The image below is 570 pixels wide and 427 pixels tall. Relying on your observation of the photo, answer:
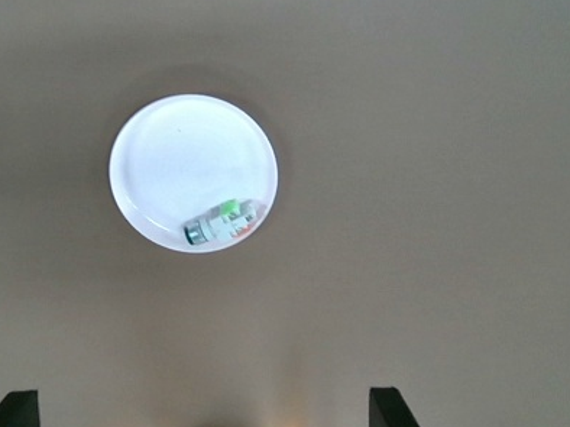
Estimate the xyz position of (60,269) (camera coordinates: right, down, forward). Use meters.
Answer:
(-0.274, 0.069, 0.663)

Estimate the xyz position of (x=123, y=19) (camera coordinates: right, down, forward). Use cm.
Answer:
(-16.5, -19.8, 55.3)

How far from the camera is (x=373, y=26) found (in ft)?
1.884

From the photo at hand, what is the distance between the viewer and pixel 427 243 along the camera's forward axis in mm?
682

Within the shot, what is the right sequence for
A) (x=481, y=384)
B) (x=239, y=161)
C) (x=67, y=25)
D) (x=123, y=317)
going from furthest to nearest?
(x=481, y=384)
(x=123, y=317)
(x=239, y=161)
(x=67, y=25)

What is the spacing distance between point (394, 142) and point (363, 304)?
0.211 metres

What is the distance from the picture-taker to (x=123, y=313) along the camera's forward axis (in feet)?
2.277

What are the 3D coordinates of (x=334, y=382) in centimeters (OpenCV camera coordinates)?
(6.5, 22.5, 75.9)

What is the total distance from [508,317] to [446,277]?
4.14 inches

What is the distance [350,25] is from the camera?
1.876 feet

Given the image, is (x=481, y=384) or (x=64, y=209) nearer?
(x=64, y=209)

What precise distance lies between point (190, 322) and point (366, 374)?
244 millimetres

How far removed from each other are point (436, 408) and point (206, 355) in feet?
1.064

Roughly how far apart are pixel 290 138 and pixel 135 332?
31.8 cm

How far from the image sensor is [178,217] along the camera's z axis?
2.101ft

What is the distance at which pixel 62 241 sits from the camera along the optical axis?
0.648 m

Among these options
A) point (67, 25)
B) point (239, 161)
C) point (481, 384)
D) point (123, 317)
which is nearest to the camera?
point (67, 25)

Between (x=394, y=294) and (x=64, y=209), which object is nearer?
(x=64, y=209)

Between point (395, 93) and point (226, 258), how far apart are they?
0.270 meters

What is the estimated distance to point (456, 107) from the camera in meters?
0.616

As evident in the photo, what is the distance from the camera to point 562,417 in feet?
2.646

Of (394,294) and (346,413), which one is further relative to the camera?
(346,413)

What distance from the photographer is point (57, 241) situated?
2.125 feet
